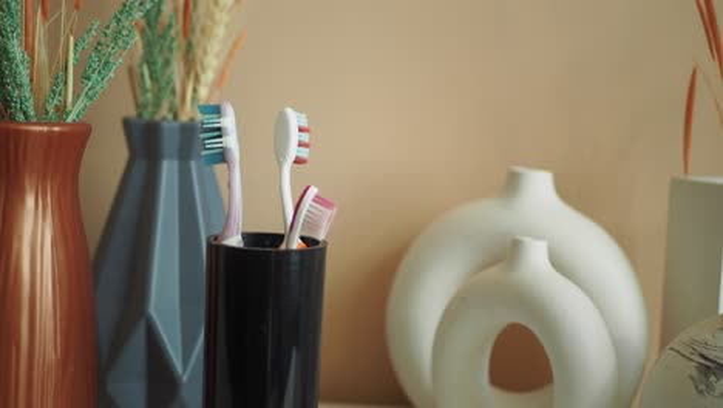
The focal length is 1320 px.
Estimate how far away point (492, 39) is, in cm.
84.4
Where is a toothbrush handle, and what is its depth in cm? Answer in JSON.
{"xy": [234, 201], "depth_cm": 67.9}
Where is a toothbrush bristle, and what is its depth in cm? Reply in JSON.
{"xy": [213, 133], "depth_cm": 68.5}
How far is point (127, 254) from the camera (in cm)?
74.7
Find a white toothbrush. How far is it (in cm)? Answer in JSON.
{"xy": [229, 155], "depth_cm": 68.1}
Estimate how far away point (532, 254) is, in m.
0.73
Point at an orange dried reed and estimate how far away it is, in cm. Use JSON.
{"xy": [689, 119], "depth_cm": 78.2}
